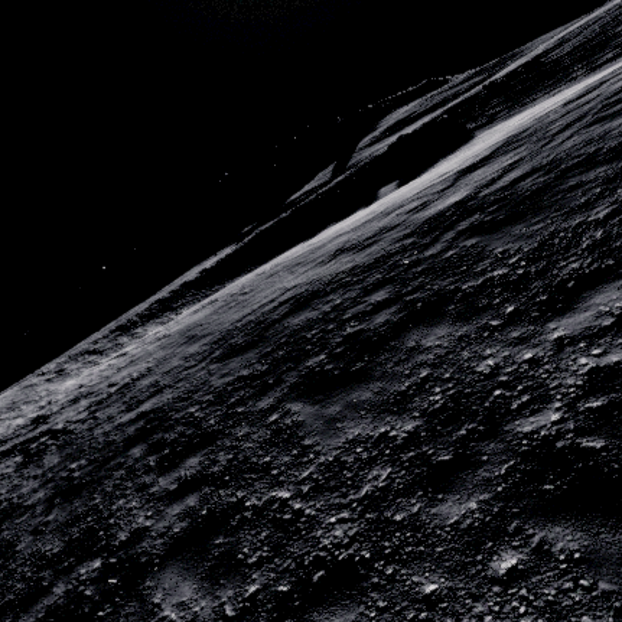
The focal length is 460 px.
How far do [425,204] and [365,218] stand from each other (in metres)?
4.16

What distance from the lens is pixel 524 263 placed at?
6114 millimetres

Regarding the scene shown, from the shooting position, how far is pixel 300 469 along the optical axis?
16.8ft

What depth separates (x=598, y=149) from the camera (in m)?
8.05

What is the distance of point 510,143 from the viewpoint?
495 inches

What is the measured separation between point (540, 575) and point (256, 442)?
167 inches

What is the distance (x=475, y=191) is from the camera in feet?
33.5

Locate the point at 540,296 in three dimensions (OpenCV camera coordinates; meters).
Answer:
(2.71, -0.16, 5.24)

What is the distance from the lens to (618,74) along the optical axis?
12863 mm

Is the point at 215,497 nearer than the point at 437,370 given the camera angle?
No

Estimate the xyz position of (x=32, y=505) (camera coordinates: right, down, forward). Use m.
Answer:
(-5.34, 3.81, 9.15)

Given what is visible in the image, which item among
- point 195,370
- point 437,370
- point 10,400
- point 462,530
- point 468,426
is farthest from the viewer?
point 10,400

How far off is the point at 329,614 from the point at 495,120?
27.9 meters

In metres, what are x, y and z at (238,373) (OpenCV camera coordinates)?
(-1.34, 1.22, 8.88)

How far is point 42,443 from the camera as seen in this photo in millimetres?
12855

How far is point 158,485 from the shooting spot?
22.4 ft

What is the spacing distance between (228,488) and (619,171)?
7244mm

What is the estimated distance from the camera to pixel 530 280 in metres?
5.67

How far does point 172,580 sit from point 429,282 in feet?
17.8

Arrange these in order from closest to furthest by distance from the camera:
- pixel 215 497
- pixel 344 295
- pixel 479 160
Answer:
pixel 215 497 → pixel 344 295 → pixel 479 160

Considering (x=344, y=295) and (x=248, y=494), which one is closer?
(x=248, y=494)

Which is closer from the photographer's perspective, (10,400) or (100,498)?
(100,498)

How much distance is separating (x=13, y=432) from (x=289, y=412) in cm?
1436
